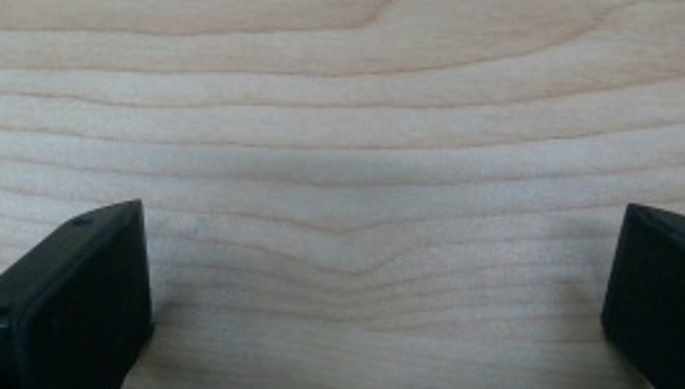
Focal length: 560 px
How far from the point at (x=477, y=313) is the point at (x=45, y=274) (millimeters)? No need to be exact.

72

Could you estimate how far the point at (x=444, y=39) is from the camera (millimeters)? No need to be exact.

134

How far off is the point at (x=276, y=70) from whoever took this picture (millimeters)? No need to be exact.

128

